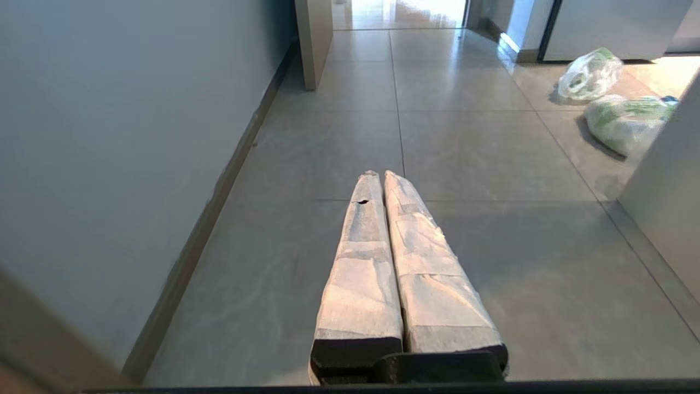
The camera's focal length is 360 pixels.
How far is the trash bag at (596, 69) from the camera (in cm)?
168.8
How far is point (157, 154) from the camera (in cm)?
79.7
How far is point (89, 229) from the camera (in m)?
0.607
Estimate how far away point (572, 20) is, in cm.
178.9
